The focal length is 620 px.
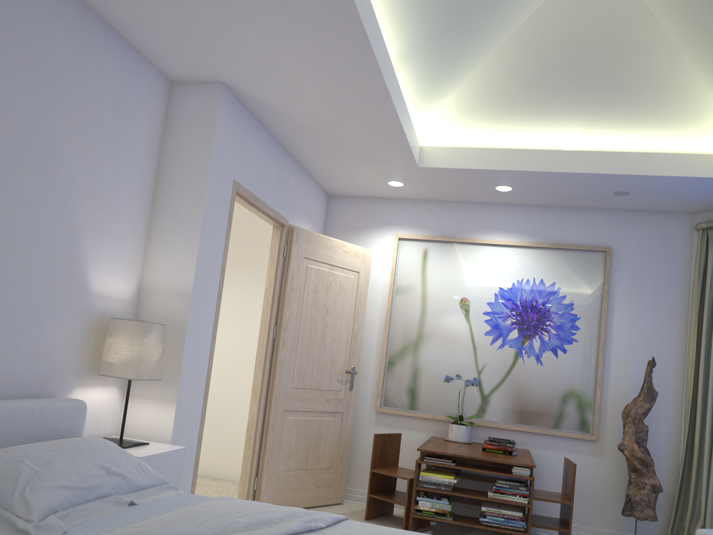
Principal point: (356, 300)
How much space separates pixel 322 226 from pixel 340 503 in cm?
226

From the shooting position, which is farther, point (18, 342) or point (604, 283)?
point (604, 283)

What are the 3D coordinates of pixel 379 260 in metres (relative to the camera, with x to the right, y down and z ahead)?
(0.19, -0.34, 5.14)

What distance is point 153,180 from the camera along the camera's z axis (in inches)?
129

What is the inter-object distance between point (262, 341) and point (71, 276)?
68.0 inches

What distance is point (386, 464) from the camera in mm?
4565

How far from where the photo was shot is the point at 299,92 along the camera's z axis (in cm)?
331

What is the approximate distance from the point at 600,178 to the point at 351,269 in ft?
6.24

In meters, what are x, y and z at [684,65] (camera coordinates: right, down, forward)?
(1.92, -1.37, 3.60)

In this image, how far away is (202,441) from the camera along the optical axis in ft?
17.3

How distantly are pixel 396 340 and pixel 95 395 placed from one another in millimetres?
2600

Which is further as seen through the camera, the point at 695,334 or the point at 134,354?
the point at 695,334

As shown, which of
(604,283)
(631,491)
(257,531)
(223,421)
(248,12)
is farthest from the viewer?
(223,421)

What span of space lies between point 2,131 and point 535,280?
3740 millimetres

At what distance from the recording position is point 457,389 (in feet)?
15.9

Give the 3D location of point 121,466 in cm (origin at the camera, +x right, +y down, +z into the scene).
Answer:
(-89, 63, 234)

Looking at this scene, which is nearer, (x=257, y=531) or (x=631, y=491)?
(x=257, y=531)

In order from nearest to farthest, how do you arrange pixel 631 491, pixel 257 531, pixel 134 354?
pixel 257 531
pixel 134 354
pixel 631 491

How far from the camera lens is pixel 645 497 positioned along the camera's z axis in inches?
165

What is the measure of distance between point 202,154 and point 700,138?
3099 mm

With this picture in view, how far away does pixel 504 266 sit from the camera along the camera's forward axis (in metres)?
4.89

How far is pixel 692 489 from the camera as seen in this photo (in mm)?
4257

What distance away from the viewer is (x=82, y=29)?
2652 millimetres
